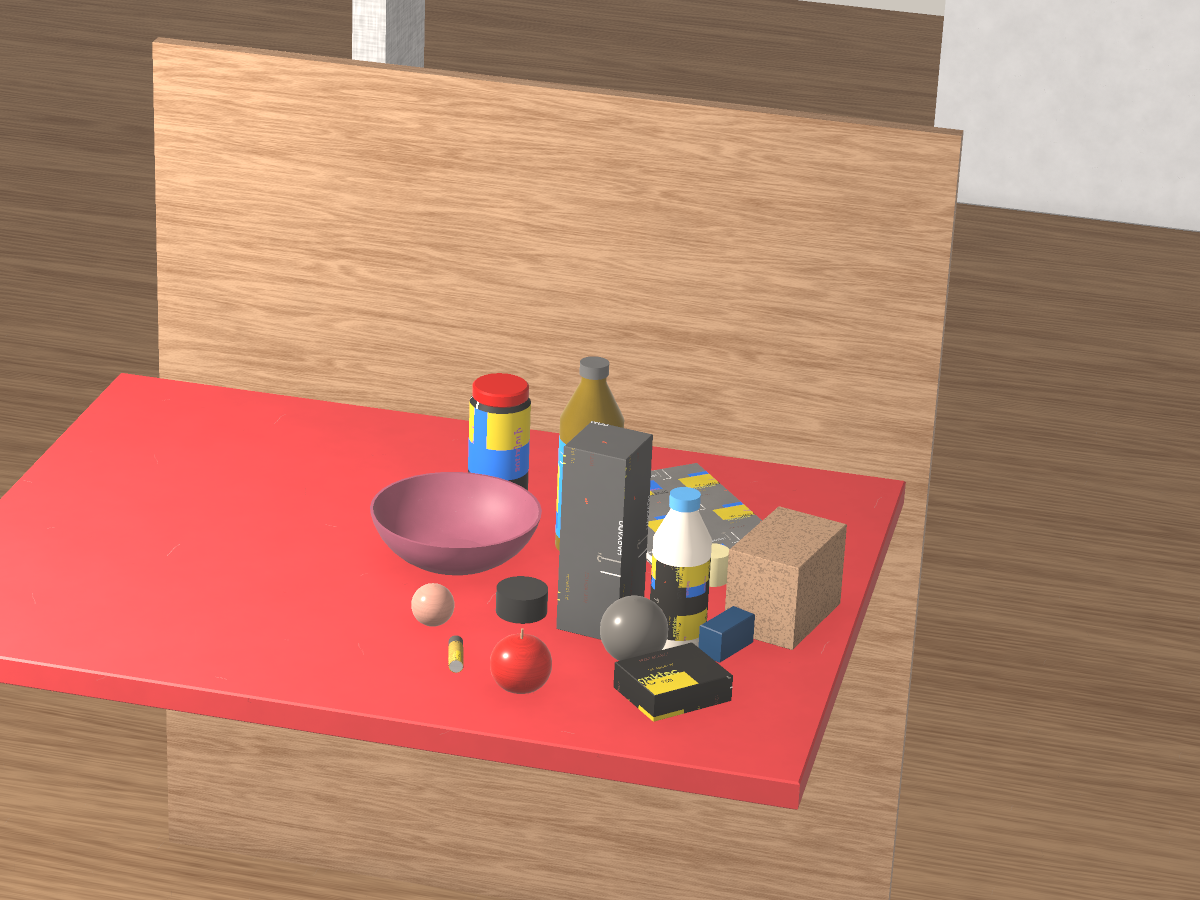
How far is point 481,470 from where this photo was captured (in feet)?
10.81

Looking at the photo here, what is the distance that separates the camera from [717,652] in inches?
120.25

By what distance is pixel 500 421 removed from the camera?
3.27 meters

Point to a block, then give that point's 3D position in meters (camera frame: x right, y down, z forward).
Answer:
[727,633], at (0.124, 0.179, 3.051)

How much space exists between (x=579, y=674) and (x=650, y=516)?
336mm

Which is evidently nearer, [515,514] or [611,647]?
[611,647]

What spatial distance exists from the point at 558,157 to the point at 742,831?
0.89m

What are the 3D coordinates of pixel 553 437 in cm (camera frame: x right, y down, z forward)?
(-5.2, -1.4, 351.4)

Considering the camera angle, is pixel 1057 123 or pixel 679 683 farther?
pixel 1057 123

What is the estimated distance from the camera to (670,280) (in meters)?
3.58

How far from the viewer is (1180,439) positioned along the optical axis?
535.0 cm

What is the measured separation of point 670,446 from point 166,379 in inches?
23.30

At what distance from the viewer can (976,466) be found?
5.22m

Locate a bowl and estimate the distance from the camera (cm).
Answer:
(455, 521), 328.5 cm

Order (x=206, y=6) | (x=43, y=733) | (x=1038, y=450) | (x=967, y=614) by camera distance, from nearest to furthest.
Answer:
(x=43, y=733)
(x=967, y=614)
(x=1038, y=450)
(x=206, y=6)

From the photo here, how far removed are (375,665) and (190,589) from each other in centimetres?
24.2

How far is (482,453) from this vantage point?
3286mm

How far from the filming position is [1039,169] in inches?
247.17

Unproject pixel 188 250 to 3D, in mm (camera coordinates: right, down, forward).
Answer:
(-489, -237, 3712)
